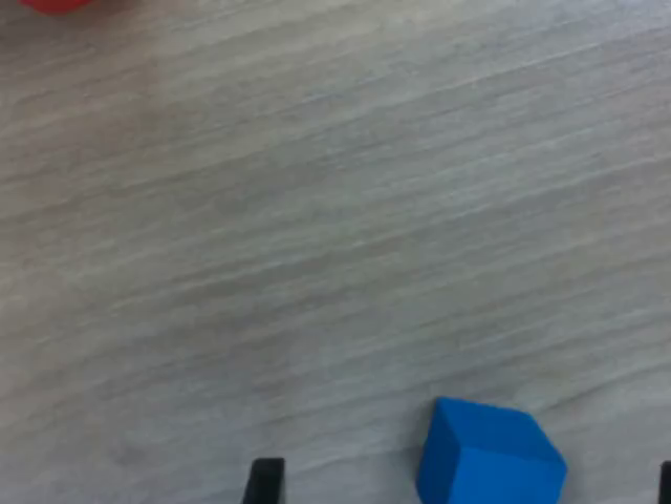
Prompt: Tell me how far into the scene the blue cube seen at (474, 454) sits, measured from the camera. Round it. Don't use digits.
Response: fourteen centimetres

